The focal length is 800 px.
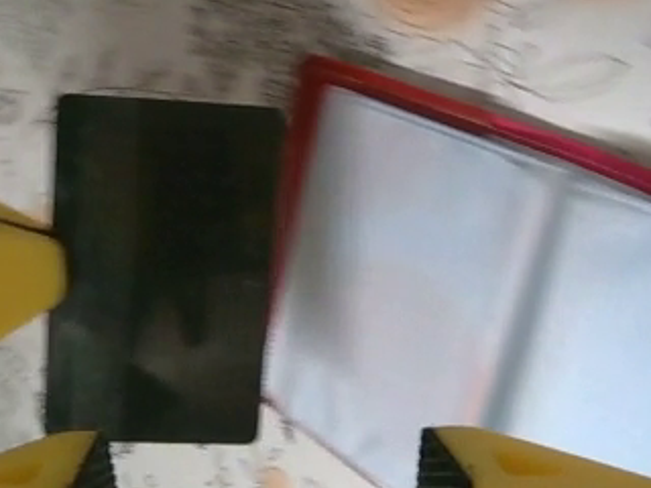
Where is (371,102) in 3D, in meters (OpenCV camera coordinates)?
(0.012, -0.037, 0.207)

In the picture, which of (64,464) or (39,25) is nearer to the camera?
(64,464)

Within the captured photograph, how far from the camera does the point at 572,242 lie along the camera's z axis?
170 millimetres

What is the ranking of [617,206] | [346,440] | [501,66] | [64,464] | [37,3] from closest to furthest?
1. [64,464]
2. [617,206]
3. [501,66]
4. [346,440]
5. [37,3]

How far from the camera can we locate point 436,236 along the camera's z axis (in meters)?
0.19

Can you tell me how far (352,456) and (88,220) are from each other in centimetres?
9.5

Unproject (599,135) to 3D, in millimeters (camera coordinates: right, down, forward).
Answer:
(58, -23, 172)

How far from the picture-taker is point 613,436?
6.72 inches

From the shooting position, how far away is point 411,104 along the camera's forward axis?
19.7 centimetres

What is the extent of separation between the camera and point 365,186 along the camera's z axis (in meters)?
0.21

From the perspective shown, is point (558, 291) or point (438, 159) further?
point (438, 159)

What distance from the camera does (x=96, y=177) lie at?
0.589ft

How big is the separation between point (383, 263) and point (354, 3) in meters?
0.07

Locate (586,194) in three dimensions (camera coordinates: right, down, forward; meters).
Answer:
(0.053, -0.011, 0.167)

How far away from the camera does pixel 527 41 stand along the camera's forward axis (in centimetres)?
17.9

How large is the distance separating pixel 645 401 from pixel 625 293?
0.070 ft

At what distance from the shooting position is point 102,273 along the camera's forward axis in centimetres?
18.5

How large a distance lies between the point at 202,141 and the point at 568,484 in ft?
0.41

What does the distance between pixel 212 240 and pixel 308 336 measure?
5.0 centimetres

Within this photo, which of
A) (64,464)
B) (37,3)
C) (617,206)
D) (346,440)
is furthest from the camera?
(37,3)

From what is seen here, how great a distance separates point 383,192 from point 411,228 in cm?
1.3

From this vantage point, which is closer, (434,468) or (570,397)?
(434,468)

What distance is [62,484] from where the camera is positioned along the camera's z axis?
0.250 feet
